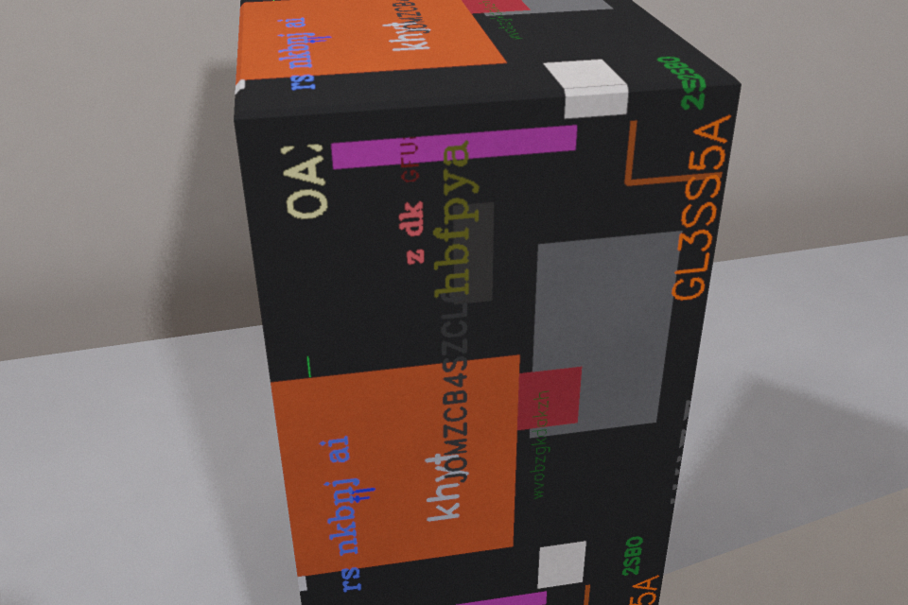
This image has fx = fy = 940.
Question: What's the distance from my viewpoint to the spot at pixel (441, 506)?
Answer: 15.9 cm

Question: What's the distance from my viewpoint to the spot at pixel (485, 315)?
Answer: 14.0 cm

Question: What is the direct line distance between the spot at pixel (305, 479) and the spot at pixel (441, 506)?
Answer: 2.4 cm

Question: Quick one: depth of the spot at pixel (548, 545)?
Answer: 16.9 cm

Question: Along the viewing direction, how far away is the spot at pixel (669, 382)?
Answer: 15.3 cm

